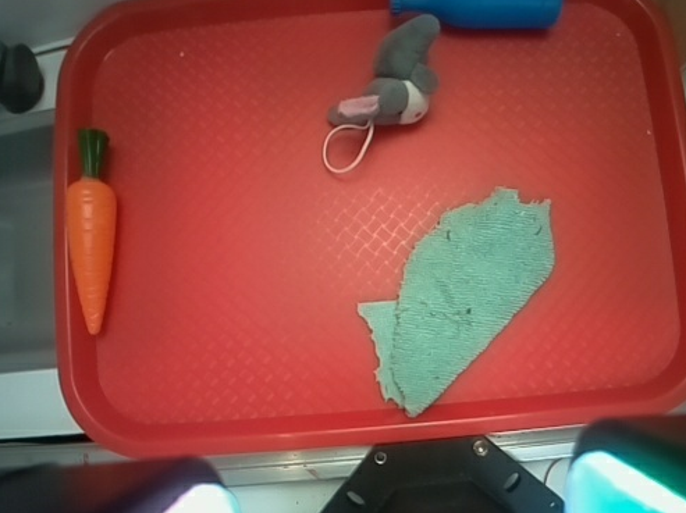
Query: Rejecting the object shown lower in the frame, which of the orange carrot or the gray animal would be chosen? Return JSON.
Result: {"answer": "the gray animal"}
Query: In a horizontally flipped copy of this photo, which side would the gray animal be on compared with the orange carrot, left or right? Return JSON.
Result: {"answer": "left"}
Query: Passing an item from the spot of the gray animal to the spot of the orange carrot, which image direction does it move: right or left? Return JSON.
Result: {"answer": "left"}
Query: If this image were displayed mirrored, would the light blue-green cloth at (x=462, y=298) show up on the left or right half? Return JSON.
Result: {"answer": "left"}
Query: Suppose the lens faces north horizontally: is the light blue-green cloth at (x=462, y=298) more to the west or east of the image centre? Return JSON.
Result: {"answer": "east"}
